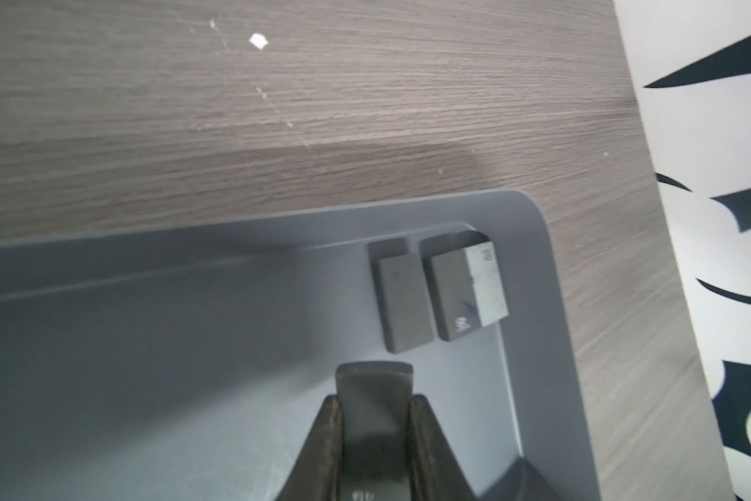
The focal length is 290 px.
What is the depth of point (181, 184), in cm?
12.0
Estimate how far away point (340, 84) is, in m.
0.158
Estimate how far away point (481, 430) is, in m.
0.175
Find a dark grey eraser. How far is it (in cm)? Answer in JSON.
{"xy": [398, 273], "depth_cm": 15.1}
